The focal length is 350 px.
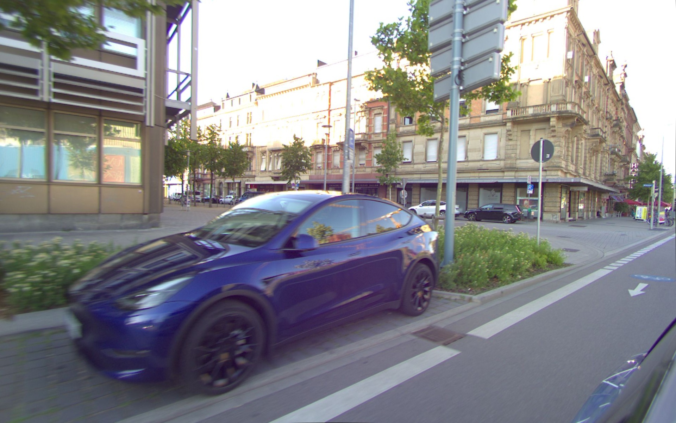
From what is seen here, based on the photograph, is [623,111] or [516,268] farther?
[623,111]

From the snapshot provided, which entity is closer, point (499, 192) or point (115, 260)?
point (115, 260)

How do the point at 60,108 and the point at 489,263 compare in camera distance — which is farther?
the point at 60,108

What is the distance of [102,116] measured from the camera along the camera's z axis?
11216 mm

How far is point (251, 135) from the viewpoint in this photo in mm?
54637

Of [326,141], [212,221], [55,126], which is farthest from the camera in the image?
[326,141]

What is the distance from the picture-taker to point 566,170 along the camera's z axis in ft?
97.2

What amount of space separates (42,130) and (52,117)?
0.48m

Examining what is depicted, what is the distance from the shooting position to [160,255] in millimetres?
3183

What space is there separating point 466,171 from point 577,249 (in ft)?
72.3

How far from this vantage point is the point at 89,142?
11.1m

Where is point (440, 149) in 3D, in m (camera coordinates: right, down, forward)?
(10.60, -5.44, 34.44)

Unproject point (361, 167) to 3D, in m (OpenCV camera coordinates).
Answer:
(3.21, -4.46, 40.84)

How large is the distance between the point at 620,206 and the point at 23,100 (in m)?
68.3

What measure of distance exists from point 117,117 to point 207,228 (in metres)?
9.77

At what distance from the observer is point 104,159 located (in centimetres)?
1135

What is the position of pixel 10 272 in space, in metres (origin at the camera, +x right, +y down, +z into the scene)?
(-3.94, 0.77, 4.27)

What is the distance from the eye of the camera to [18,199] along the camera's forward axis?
1000cm

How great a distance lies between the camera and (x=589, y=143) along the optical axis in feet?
117

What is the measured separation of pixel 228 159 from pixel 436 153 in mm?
20374

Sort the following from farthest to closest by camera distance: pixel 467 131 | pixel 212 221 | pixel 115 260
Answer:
1. pixel 467 131
2. pixel 212 221
3. pixel 115 260

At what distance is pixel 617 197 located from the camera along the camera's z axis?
52031 mm

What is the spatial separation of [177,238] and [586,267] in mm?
9497
